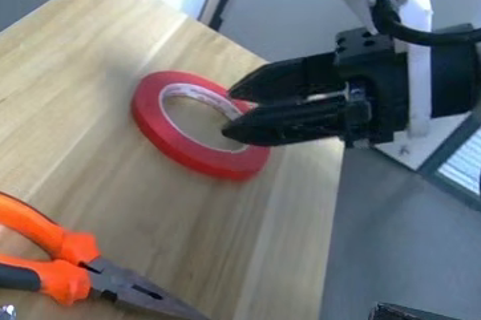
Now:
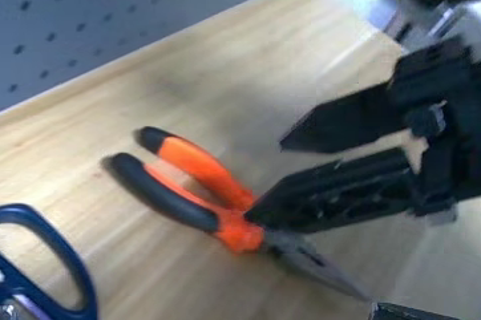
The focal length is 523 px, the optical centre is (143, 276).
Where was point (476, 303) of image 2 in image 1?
[320, 290]
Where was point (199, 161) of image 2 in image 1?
[8, 209]
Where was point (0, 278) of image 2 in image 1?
out of view
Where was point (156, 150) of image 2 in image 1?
out of view
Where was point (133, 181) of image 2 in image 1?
out of view
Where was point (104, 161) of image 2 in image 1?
out of view
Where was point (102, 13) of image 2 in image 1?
out of view
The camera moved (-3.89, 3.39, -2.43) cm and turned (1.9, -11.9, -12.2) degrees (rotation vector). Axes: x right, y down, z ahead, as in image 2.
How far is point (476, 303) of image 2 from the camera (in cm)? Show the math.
Match in image 1: (320, 290)
Lens distortion: too large to triangulate
Depth by eye ≈ 33.4 cm
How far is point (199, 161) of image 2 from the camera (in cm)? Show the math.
Match in image 1: (8, 209)
Lens distortion: small
Corrected for the turn = (8, 209) rotated by (-1.9, 11.9, 12.2) degrees = (134, 213)
Shift in x = 134 - 199 = -65 px
Pixels from centre = 134 - 143 = -9 px
Depth = (focal length · move right - pixels from centre · move ahead) / shift = (523 · (-3.89) - (-9) · (-2.43)) / (-65) = (-2034.47 - 21.87) / (-65) = -2056.34 / (-65) = 31.6 cm
